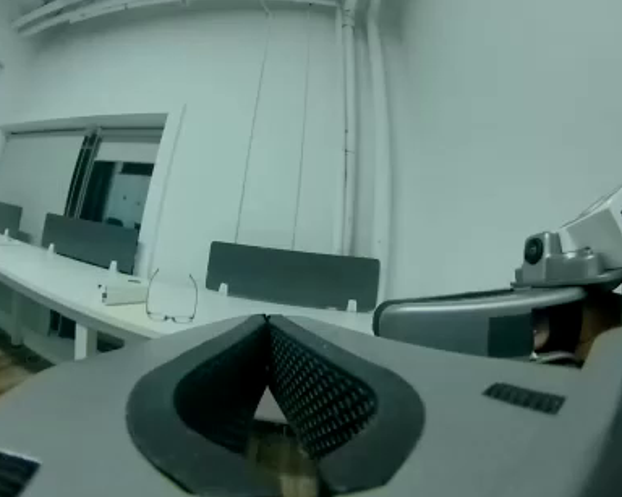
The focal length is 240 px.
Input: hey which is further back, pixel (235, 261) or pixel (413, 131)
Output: Pixel (413, 131).
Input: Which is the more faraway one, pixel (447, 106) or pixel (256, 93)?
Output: Pixel (256, 93).
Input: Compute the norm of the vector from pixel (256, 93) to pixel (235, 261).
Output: About 1.04 metres.
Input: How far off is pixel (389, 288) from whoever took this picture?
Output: About 1.28 metres.
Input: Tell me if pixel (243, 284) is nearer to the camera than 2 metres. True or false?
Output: True.
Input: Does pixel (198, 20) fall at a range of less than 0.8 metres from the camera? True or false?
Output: False.
